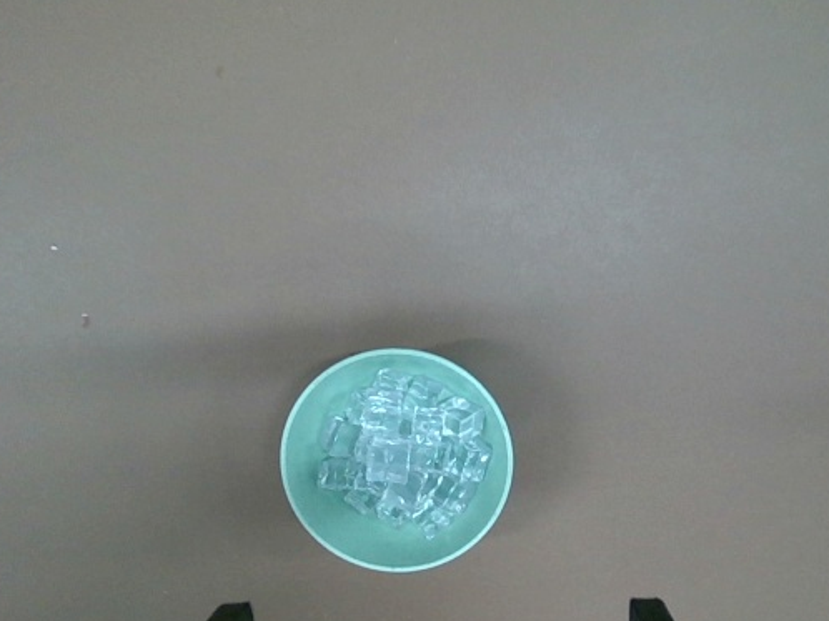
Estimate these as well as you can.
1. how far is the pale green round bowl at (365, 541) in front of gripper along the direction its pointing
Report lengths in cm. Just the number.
22.8
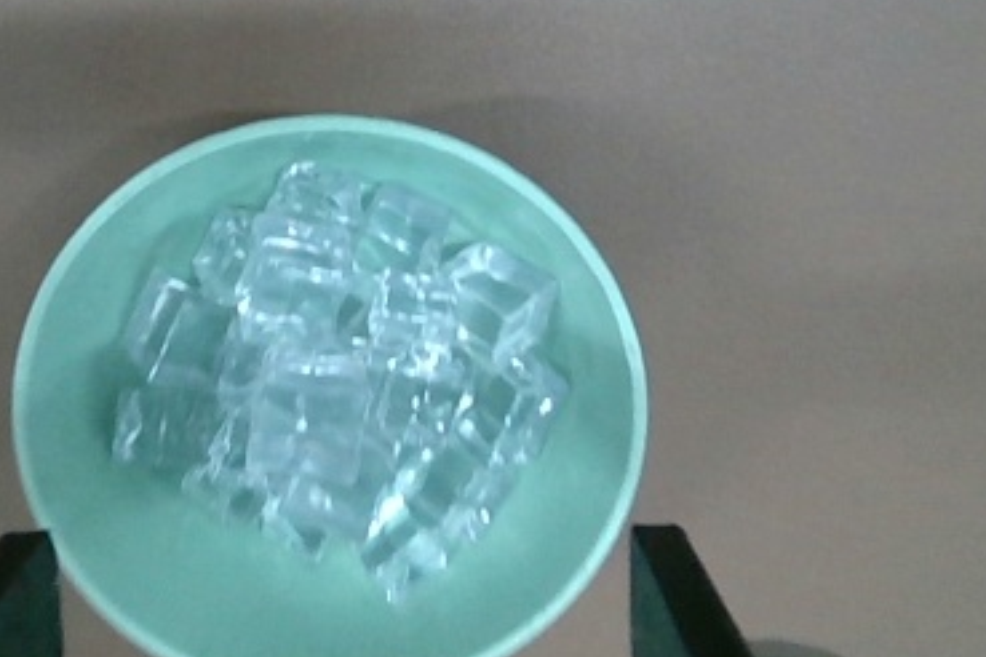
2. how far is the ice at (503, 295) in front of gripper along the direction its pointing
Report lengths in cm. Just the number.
7.9
